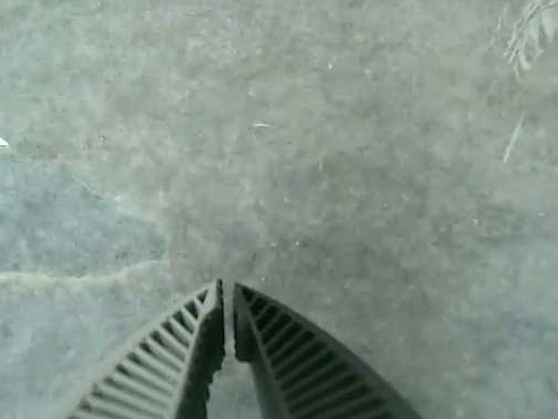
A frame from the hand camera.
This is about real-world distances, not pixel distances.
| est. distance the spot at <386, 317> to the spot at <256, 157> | 6.2 cm |
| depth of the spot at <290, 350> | 10.7 cm |
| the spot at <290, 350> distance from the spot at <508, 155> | 9.9 cm |
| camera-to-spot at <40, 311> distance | 14.0 cm |
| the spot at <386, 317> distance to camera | 14.8 cm |
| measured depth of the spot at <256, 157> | 15.6 cm |
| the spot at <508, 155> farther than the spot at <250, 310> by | 3.9 cm |
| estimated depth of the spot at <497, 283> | 15.2 cm |
